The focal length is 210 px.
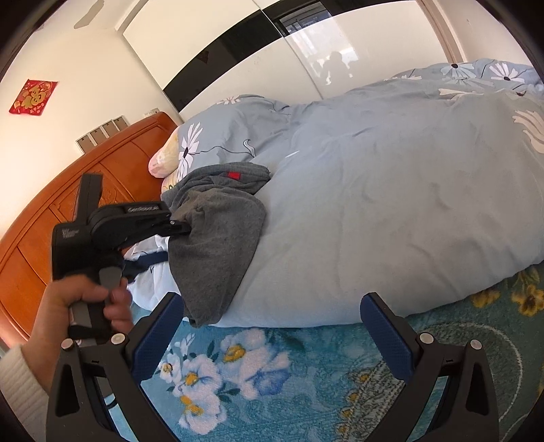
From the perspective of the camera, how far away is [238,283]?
21.5 cm

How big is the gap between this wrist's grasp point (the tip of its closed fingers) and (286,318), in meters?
0.063

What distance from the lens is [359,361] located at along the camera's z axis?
0.130m

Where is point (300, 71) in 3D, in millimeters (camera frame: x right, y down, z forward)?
(190, -1061, 1048)

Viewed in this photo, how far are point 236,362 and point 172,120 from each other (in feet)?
5.304

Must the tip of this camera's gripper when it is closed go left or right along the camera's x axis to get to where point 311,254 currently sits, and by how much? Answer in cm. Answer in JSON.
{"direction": "right", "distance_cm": 3.7}

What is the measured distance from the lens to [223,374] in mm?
188

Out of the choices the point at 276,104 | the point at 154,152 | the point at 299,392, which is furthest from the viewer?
the point at 154,152

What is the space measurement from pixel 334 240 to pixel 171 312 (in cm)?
15.0

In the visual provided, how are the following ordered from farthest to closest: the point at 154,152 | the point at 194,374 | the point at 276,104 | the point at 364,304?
the point at 154,152, the point at 276,104, the point at 194,374, the point at 364,304

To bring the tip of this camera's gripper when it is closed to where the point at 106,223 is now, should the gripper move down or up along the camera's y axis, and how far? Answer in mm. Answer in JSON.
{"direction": "up", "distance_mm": 44}

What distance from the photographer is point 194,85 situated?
1.255m

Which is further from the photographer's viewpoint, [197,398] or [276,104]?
[276,104]

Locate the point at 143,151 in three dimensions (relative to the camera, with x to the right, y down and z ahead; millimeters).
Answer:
(-776, -498, 1026)

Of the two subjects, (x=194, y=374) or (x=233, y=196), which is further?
(x=233, y=196)

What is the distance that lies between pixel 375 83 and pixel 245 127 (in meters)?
0.652

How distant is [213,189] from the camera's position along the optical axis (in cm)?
30.3

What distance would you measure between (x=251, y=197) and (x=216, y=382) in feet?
0.815

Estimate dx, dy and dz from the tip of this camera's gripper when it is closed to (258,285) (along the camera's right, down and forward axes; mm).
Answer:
(-13, 15, 71)

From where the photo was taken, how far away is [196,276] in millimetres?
196

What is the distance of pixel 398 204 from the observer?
0.168 m

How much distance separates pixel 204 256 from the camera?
0.702 ft

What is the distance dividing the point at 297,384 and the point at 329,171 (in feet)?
0.875

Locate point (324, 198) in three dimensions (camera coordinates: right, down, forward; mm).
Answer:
(65, -43, 247)

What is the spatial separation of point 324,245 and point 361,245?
3.7 centimetres

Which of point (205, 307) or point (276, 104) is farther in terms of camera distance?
point (276, 104)

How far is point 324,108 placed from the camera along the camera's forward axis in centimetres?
63.4
